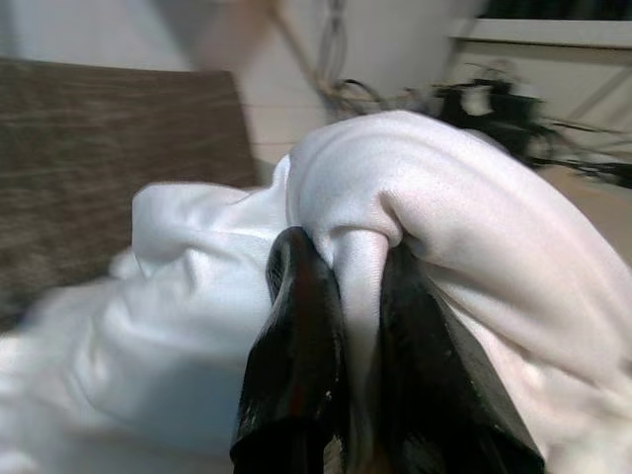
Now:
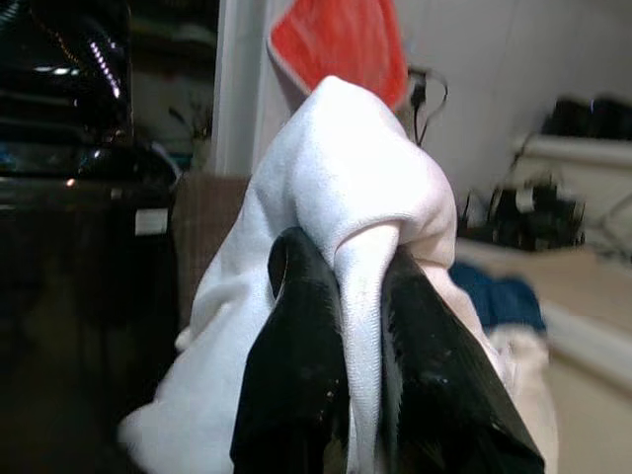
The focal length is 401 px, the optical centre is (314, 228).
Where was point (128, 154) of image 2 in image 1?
out of view
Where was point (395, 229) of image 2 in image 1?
moved
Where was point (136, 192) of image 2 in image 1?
out of view
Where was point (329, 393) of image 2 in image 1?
on the gripper
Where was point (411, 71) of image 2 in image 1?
out of view
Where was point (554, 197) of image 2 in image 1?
[511, 97]
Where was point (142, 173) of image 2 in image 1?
out of view
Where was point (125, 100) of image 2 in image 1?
out of view
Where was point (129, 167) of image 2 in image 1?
out of view
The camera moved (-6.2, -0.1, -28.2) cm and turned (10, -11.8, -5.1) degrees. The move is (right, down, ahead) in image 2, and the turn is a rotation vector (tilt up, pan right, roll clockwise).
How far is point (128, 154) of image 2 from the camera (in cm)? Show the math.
Match in image 1: out of view, so can't triangulate
Depth ≈ 103.2 cm
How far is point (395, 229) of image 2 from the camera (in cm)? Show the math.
Match in image 1: it moved, so can't triangulate
Depth ≈ 8.2 cm
